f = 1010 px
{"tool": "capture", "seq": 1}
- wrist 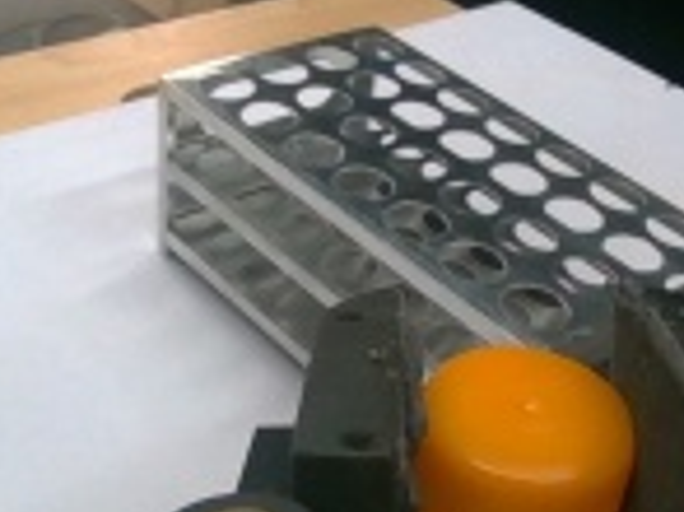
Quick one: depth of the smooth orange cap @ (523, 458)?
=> Approximately 9.1 centimetres.
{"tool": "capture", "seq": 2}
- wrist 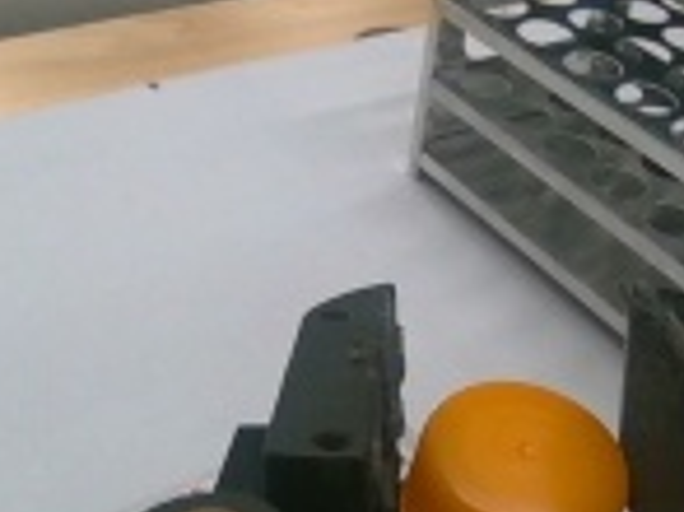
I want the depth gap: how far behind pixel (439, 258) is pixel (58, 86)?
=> Approximately 11.5 centimetres.
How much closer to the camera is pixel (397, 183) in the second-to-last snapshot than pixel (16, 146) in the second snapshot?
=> 7.6 centimetres.
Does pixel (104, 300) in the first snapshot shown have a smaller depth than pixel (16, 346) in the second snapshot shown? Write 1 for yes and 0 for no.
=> 0
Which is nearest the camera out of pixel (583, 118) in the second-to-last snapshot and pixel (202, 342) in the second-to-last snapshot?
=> Pixel (202, 342) in the second-to-last snapshot.
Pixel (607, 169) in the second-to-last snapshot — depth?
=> Approximately 33.7 centimetres.
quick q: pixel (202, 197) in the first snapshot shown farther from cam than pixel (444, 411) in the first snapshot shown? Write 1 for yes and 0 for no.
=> 1
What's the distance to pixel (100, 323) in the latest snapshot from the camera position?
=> Approximately 31.4 centimetres.
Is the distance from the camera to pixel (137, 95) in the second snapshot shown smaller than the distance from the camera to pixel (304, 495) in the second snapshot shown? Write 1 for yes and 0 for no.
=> 0
